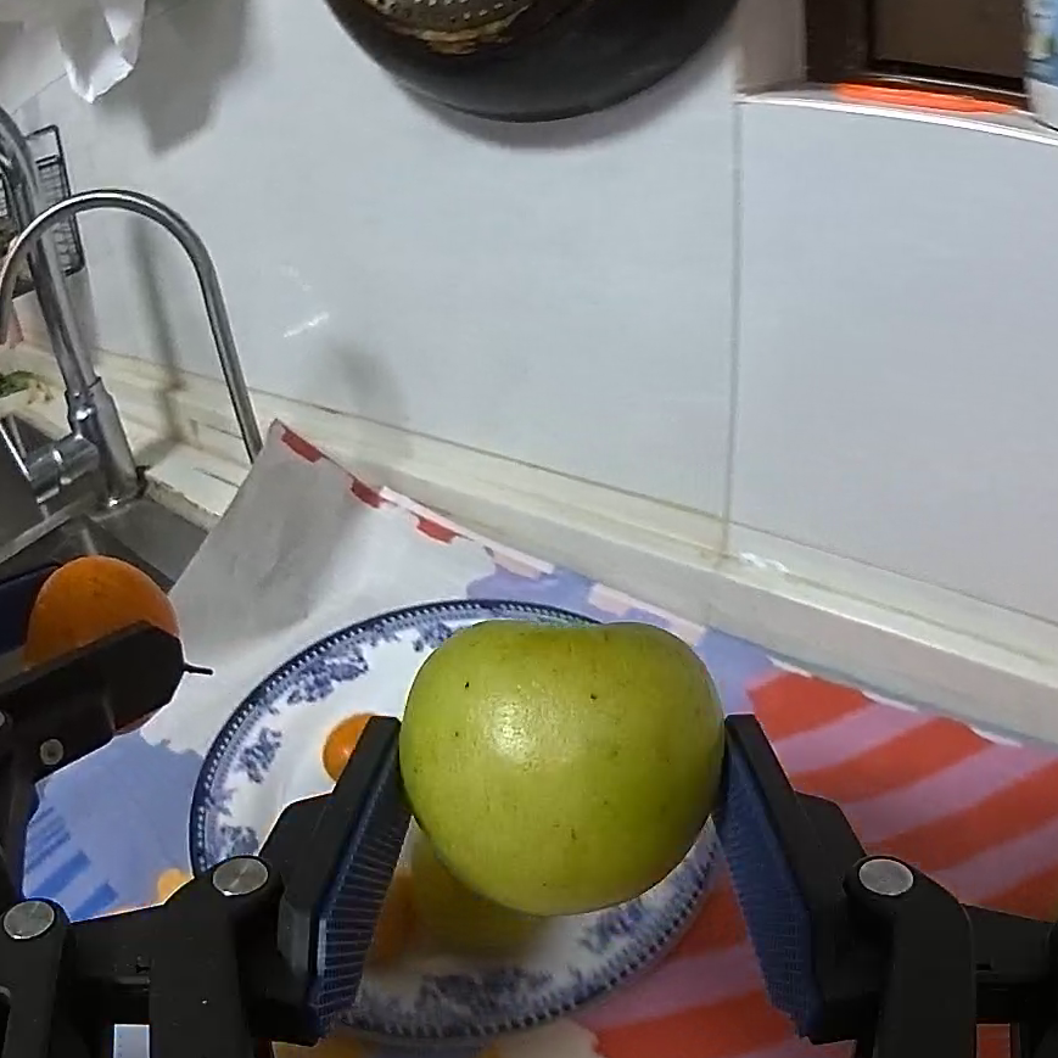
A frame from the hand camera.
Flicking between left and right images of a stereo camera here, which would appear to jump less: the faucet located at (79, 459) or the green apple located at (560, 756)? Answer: the faucet
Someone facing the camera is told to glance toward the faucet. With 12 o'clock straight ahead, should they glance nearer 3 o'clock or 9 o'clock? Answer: 3 o'clock
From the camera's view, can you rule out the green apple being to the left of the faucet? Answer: yes
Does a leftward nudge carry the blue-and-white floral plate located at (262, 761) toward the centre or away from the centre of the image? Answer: away from the centre
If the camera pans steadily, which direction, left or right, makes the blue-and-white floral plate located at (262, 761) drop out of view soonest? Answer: right
